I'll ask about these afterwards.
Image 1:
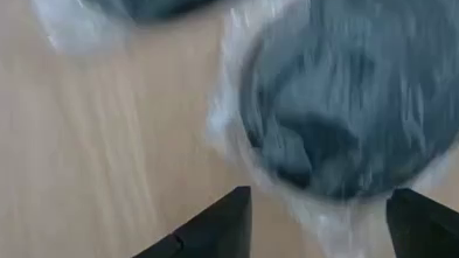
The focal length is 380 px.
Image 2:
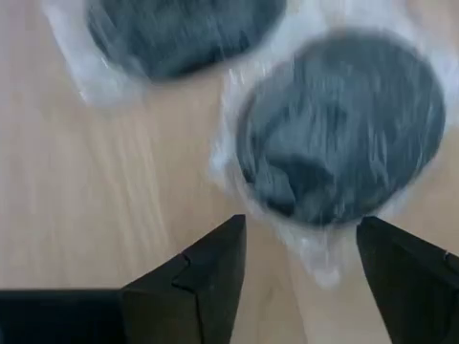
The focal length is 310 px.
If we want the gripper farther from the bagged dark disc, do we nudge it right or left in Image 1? left
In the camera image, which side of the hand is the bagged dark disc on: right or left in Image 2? right
